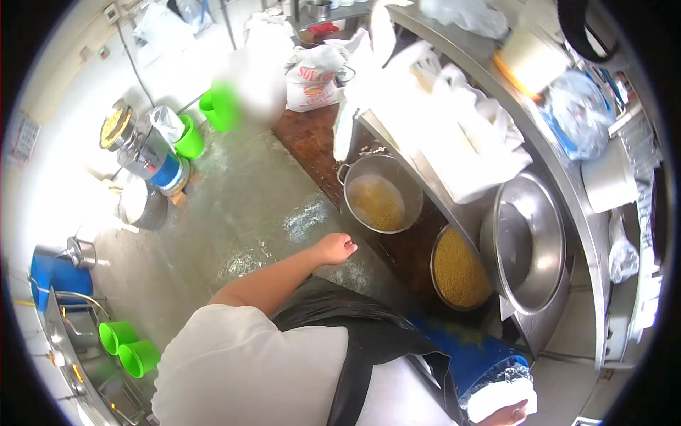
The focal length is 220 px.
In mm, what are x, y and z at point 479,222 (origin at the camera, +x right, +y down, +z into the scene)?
(537, 20, 688)

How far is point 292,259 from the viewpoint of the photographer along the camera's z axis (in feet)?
1.490

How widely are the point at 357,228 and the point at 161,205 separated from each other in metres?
1.517

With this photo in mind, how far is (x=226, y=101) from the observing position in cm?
141.3

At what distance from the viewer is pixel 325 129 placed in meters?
1.559

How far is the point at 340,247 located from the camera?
1.780 ft

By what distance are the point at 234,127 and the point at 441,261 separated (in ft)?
5.881

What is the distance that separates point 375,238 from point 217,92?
5.395ft

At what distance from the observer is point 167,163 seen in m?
1.158

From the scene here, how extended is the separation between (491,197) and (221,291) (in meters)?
0.871

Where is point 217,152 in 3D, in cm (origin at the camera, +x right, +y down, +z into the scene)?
(-94.6, -51.6, 151.4)

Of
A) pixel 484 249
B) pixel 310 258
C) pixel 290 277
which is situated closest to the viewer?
pixel 290 277

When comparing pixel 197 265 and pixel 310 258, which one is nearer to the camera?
pixel 310 258

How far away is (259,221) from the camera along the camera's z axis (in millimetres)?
1462

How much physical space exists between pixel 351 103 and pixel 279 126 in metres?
0.994

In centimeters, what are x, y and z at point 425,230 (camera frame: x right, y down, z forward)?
(53.3, 7.9, 121.7)

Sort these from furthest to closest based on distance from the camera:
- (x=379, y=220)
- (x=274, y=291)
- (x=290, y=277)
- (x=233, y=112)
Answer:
(x=233, y=112), (x=379, y=220), (x=290, y=277), (x=274, y=291)

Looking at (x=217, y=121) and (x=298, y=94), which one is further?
(x=217, y=121)

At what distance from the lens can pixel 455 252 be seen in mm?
1127

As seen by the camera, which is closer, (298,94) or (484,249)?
(484,249)

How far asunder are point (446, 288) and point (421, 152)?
0.829 m

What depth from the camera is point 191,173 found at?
4.732ft

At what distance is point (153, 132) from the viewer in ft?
2.916
